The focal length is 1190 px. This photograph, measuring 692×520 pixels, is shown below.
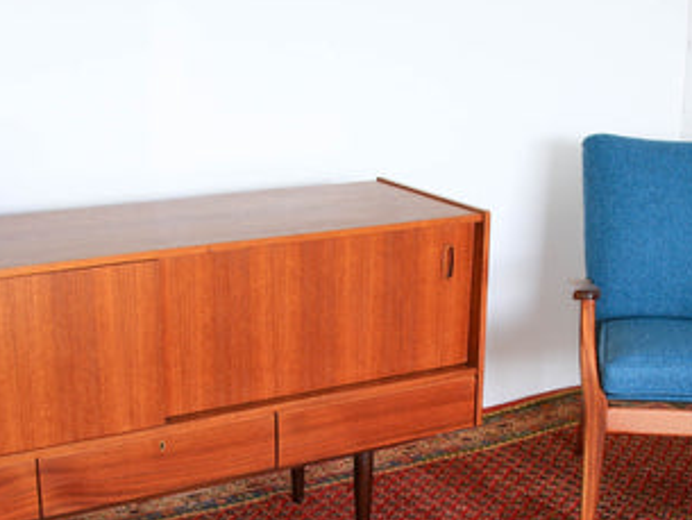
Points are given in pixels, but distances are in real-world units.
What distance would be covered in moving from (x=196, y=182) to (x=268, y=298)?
0.61 meters

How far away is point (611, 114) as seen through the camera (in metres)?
3.72

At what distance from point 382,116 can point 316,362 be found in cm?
94

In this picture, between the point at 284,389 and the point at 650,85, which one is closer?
the point at 284,389

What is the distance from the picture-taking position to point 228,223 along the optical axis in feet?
8.53

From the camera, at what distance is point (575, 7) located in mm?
3553

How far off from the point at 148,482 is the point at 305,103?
116 centimetres

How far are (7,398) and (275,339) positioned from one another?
57cm

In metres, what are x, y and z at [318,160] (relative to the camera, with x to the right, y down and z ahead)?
(-0.07, -0.26, 3.17)

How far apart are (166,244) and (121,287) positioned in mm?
147

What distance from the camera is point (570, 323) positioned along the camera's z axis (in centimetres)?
379

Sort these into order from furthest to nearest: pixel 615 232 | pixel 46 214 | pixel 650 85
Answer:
pixel 650 85, pixel 615 232, pixel 46 214

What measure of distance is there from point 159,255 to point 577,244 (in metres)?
1.79

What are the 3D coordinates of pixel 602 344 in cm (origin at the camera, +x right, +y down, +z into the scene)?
(64, 21, 299)

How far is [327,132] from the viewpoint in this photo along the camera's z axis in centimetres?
317

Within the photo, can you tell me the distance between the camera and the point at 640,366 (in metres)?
2.79

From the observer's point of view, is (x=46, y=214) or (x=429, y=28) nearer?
(x=46, y=214)

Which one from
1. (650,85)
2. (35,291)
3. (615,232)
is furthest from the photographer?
(650,85)

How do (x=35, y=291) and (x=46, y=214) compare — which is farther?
(x=46, y=214)

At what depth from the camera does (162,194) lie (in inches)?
116

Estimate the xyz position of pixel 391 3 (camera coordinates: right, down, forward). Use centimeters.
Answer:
(12, -68, 321)

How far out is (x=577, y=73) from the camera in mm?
3609

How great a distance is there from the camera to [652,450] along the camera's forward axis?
339cm
